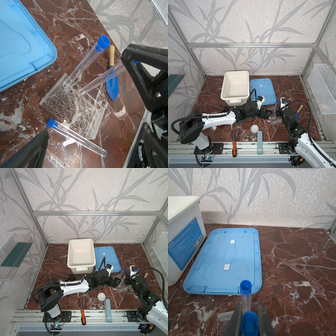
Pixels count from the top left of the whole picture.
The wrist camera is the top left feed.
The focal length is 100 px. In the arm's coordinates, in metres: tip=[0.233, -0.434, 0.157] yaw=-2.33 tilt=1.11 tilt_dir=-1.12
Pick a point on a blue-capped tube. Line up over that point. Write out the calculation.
Blue-capped tube: at (100, 80)
Going straight down, the gripper lands at: (52, 139)
Error right in the image ~ 0.040 m
Error up in the image ~ 0.090 m
Image right, in the arm's axes = (cos(yaw), sin(yaw)) = (cos(-2.33), sin(-2.33)) = (-0.688, -0.725)
Image up, in the arm's axes = (-sin(yaw), cos(yaw)) = (0.725, -0.688)
Move = error right * image right + error up * image up = 0.040 * (-0.688, -0.725) + 0.090 * (0.725, -0.688) = (0.038, -0.091) m
New position = tip + move = (0.233, -0.434) + (0.038, -0.091) = (0.271, -0.525) m
Distance to move = sqrt(0.038**2 + (-0.091)**2) = 0.099 m
Lined up before the move (within 0.02 m)? 0.099 >= 0.02, so no
